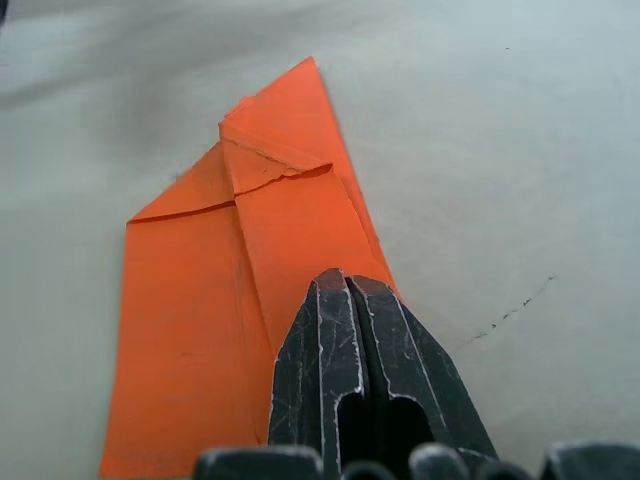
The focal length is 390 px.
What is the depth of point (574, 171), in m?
0.111
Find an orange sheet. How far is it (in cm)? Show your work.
Position in the image: (227, 249)
Endpoints: (104, 448), (343, 146)
Apparent size = sqrt((343 - 104)**2 + (448 - 146)**2) = 385 px
Real size ~ 10.4 cm
Distance from the camera = focal length * real size / apparent size = 390 * 10.4 / 385 = 10.5 cm
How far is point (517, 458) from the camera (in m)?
0.075
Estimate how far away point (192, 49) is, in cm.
16.1
